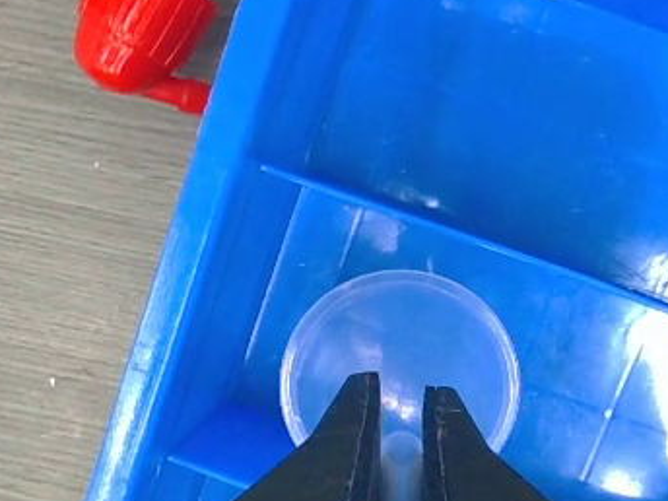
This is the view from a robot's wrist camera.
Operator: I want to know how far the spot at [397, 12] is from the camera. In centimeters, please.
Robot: 24.8 cm
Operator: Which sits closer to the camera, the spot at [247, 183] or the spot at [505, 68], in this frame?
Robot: the spot at [247, 183]
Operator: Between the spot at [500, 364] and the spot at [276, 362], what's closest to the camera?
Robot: the spot at [500, 364]
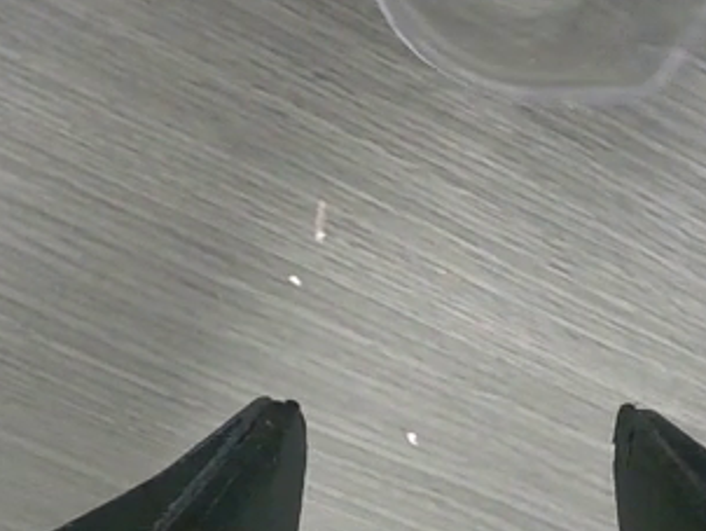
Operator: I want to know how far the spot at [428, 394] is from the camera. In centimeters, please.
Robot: 24.8 cm
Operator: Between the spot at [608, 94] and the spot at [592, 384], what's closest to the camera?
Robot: the spot at [608, 94]
